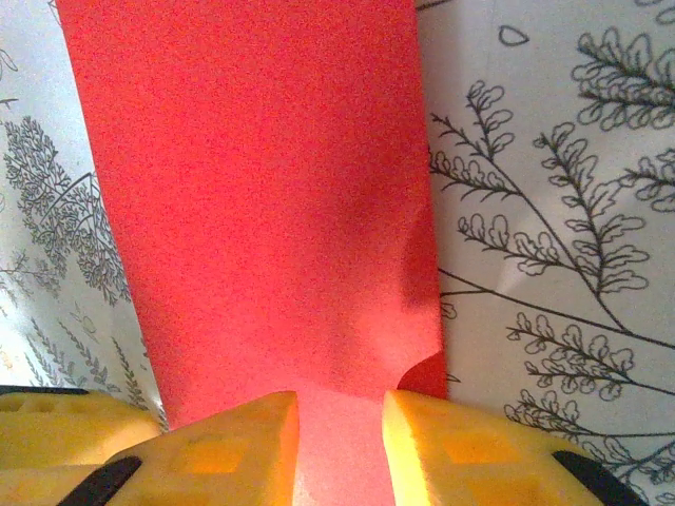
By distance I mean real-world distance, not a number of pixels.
(1) how far is it point column 55, row 446 to point column 518, row 307
Solution: 16 centimetres
(2) Which is the more faraway one, point column 523, row 417 or point column 55, row 446?
Solution: point column 55, row 446
(3) What's nearer the camera in this picture, point column 21, row 61 or point column 16, row 196?
Solution: point column 21, row 61
(4) In the actual world, point column 16, row 196 is how far from point column 21, row 61?
Solution: 6 centimetres
(5) What is the depth value of point column 145, row 224?
Solution: 12 centimetres
